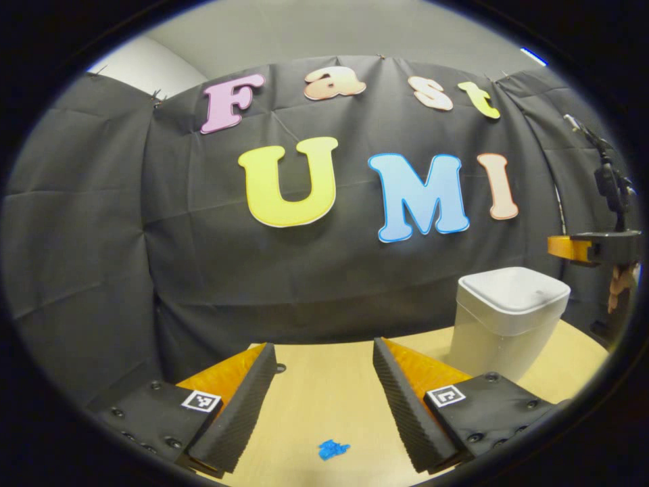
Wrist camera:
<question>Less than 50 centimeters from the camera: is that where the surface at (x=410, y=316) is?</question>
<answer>no</answer>
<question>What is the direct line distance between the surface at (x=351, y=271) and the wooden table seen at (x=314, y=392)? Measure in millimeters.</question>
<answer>479</answer>
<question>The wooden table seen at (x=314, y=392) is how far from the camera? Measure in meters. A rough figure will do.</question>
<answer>0.45</answer>
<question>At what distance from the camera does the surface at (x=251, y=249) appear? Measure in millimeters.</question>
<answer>760</answer>
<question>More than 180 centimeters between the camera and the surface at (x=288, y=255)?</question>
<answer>no</answer>
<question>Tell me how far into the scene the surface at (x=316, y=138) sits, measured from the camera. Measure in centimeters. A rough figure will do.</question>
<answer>75</answer>
